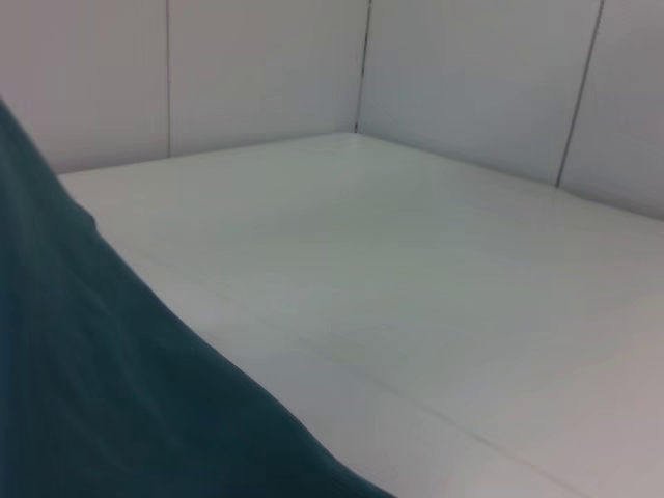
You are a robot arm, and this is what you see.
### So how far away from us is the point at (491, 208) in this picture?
Looks like 79.5 cm.

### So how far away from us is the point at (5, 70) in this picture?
Looks like 68.1 cm.

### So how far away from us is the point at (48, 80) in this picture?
Looks like 71.8 cm.

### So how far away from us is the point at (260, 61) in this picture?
Looks like 92.8 cm.

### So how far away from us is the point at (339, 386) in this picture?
Looks like 39.8 cm.

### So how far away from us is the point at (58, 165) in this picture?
Looks like 76.5 cm.

